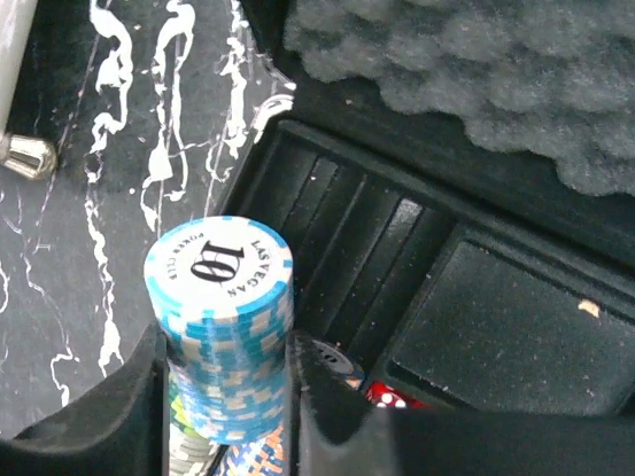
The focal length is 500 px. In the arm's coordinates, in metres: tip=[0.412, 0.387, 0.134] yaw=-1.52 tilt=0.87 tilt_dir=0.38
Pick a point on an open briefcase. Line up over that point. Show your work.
Open briefcase: at (519, 333)
Spot straight below the gripper: (314, 304)
Error right in the picture ≈ 0.091 m
Error up in the picture ≈ -0.011 m
Picture right, in the arm's axes = (cos(yaw), sin(yaw)) = (cos(-1.52), sin(-1.52)) = (0.051, -0.999)
Picture up, in the arm's axes = (-sin(yaw), cos(yaw)) = (0.999, 0.051)
Move = error right * picture right + error up * picture up = 0.091 * (0.051, -0.999) + (-0.011) * (0.999, 0.051) = (-0.006, -0.091) m
Goal = tip + move = (0.412, 0.387) + (-0.006, -0.091) = (0.406, 0.296) m
Length of the move = sqrt((-0.006)^2 + (-0.091)^2) = 0.091 m
Already lined up (within 0.02 m)? 0.091 >= 0.02, so no
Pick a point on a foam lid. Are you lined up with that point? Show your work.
Foam lid: at (519, 92)
Spot straight below the gripper: (314, 304)
Error right in the picture ≈ 0.080 m
Error up in the picture ≈ 0.074 m
Picture right, in the arm's axes = (cos(yaw), sin(yaw)) = (cos(-1.52), sin(-1.52)) = (0.051, -0.999)
Picture up, in the arm's axes = (-sin(yaw), cos(yaw)) = (0.999, 0.051)
Move = error right * picture right + error up * picture up = 0.080 * (0.051, -0.999) + 0.074 * (0.999, 0.051) = (0.078, -0.076) m
Goal = tip + move = (0.412, 0.387) + (0.078, -0.076) = (0.490, 0.311) m
Length of the move = sqrt(0.078^2 + (-0.076)^2) = 0.109 m
Lined up (within 0.02 m)? 0.109 >= 0.02, so no
